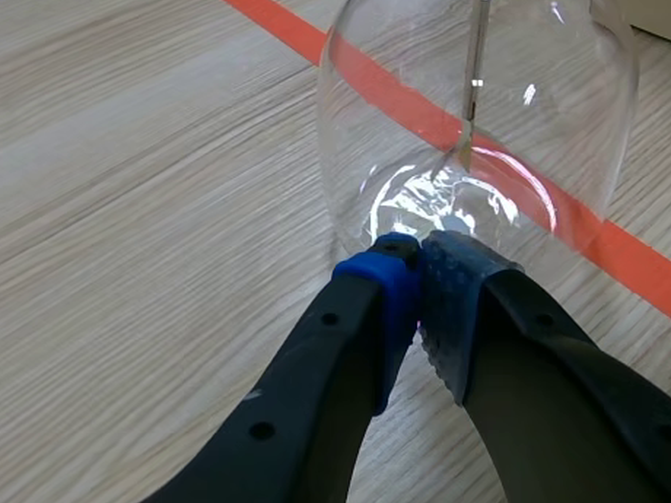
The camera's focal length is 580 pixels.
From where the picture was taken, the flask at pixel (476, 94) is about 0.134 m away.
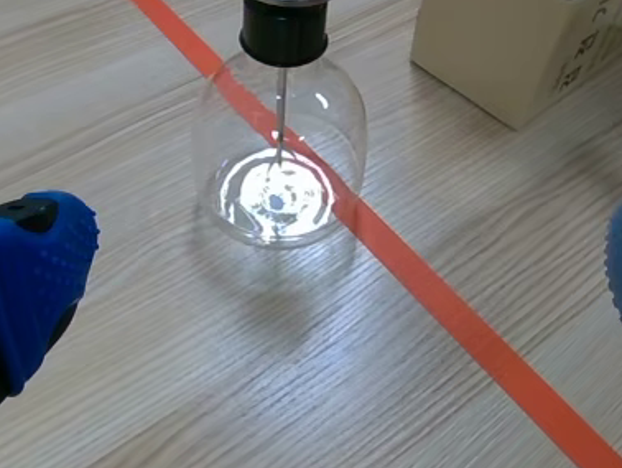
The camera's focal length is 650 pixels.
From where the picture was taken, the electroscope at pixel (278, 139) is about 0.309 m away.
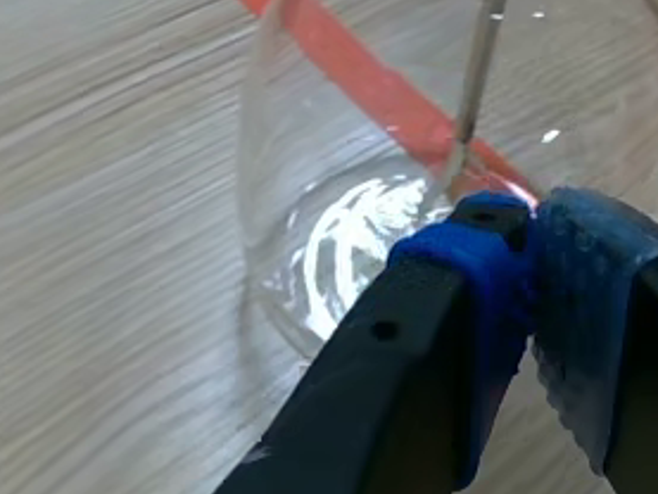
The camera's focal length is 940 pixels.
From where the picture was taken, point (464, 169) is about 0.156 m away.
